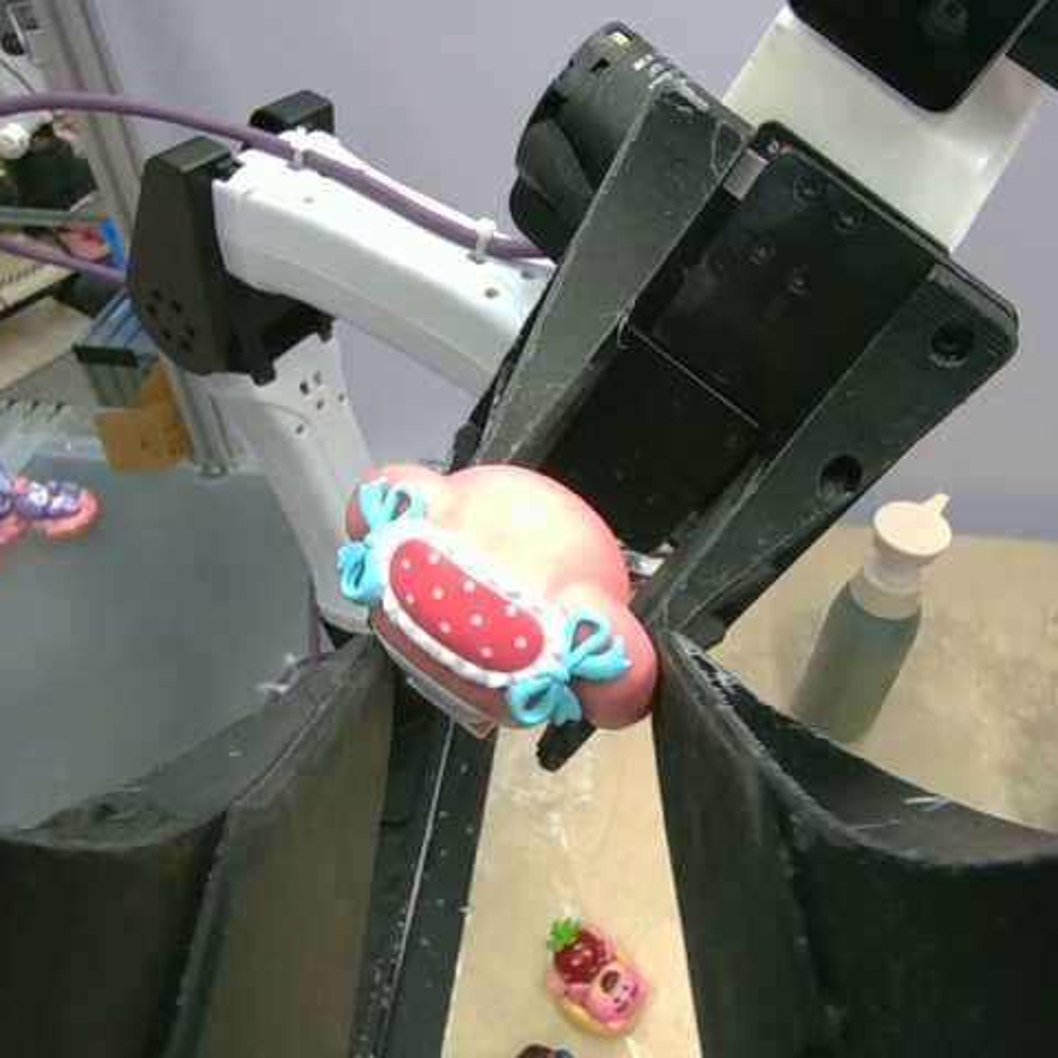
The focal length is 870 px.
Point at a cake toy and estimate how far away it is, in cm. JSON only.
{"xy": [596, 986], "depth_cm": 52.1}
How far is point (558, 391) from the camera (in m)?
0.174
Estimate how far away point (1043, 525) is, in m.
0.841
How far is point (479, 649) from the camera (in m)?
0.120
